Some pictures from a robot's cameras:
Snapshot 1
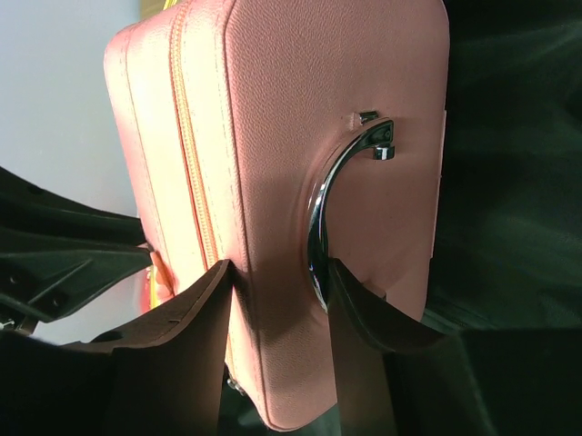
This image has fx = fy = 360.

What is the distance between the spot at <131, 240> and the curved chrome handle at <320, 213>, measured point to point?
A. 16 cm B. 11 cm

A

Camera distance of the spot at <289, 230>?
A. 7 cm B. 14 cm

B

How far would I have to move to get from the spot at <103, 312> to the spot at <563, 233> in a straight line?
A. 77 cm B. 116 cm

A

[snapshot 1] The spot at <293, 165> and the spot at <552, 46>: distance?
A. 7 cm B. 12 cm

B

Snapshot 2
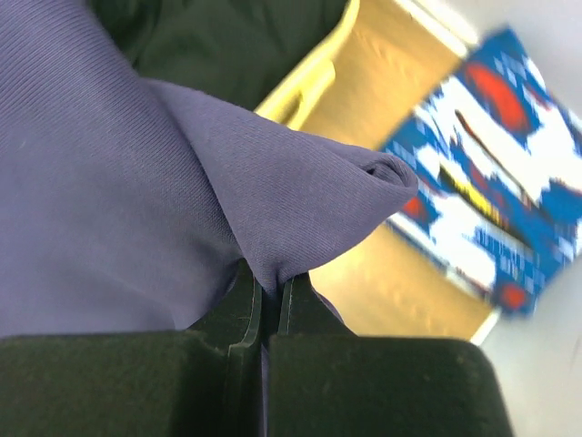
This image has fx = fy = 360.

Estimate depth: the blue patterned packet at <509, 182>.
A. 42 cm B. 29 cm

A

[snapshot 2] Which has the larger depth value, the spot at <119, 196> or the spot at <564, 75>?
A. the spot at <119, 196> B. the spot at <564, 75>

B

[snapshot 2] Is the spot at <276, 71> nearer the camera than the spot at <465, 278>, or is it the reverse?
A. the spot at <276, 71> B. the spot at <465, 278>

A

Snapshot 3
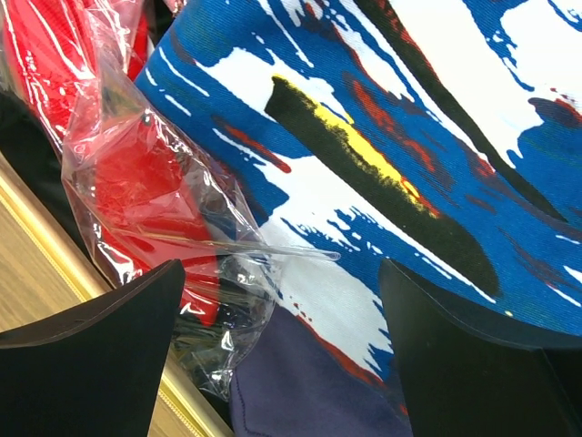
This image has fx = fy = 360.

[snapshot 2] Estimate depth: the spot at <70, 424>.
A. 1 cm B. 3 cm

B

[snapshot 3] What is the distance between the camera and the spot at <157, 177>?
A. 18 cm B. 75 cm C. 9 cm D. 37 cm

A

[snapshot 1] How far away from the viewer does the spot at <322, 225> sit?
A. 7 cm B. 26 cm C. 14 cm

C

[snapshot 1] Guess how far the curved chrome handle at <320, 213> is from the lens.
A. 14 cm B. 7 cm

A

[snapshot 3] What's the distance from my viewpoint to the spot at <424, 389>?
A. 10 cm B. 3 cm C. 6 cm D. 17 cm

A

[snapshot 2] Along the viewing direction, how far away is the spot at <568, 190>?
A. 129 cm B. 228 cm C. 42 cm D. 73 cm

C

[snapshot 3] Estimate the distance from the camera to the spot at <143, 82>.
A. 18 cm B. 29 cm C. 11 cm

A

